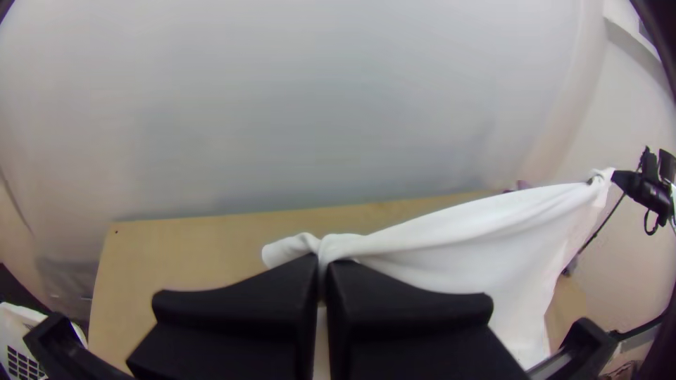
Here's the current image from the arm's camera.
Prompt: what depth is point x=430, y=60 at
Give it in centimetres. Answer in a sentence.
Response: Point x=430, y=60 sits 38.2 cm from the camera.

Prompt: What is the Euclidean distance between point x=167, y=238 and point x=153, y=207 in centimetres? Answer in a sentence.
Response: Measured point to point, point x=167, y=238 and point x=153, y=207 are 7.9 cm apart.

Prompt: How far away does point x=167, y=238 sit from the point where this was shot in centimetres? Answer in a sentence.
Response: Measured from the camera, point x=167, y=238 is 37.9 cm away.

